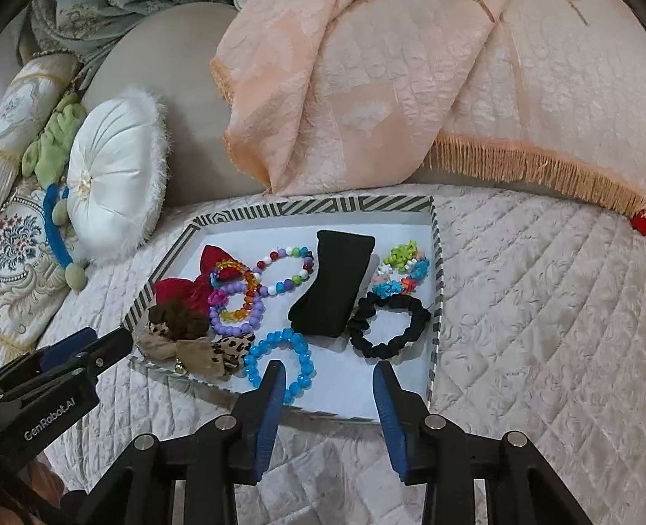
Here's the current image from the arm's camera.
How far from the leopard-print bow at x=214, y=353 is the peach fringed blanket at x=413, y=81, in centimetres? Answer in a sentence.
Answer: The 3D distance between the peach fringed blanket at x=413, y=81 and the leopard-print bow at x=214, y=353 comes to 35.2 cm.
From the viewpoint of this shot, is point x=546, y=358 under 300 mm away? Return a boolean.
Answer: true
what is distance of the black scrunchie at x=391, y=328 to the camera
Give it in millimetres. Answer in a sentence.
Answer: The distance from the camera to the black scrunchie at x=391, y=328 is 216 mm.
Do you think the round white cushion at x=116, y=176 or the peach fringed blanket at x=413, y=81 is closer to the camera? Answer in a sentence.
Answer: For the round white cushion at x=116, y=176 versus the peach fringed blanket at x=413, y=81, closer to the camera is the peach fringed blanket.
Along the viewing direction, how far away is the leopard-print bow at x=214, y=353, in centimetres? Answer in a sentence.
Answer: Relative to the camera, the leopard-print bow at x=214, y=353 sits at a depth of 21.0 cm.
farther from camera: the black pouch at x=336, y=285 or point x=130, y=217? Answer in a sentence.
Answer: For the black pouch at x=336, y=285 versus point x=130, y=217, the deeper object is point x=130, y=217.
